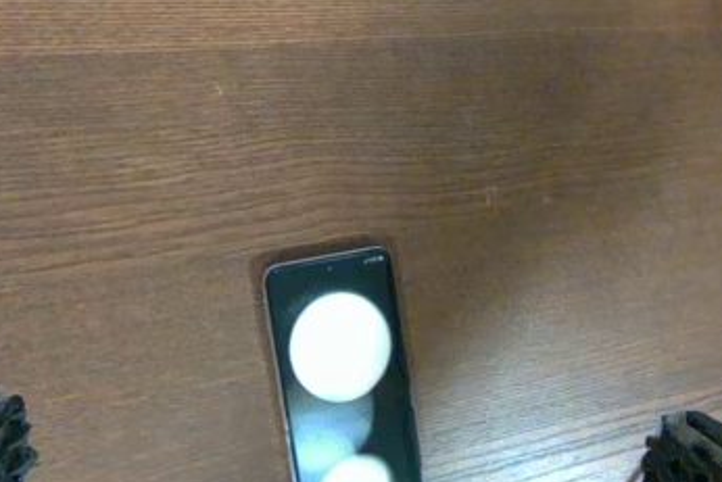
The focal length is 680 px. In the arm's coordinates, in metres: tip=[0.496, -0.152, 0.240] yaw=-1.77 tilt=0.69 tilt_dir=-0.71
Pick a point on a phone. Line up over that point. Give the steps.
Phone: pixel (337, 326)
Spot straight below the gripper: (156, 335)
Error right in the image: about 0.090 m
Error up in the image: about 0.004 m
Image right, in the arm's axes = (cos(yaw), sin(yaw)) = (cos(-1.77), sin(-1.77)) = (-0.198, -0.980)
Image up, in the arm's axes = (-sin(yaw), cos(yaw)) = (0.980, -0.198)
Move = error right * image right + error up * image up = 0.090 * (-0.198, -0.980) + 0.004 * (0.980, -0.198) = (-0.014, -0.089) m
Goal = tip + move = (0.496, -0.152) + (-0.014, -0.089) = (0.482, -0.241) m
Length of the move = sqrt((-0.014)^2 + (-0.089)^2) = 0.090 m
Lined up to begin with (within 0.02 m)? 0.090 >= 0.02, so no
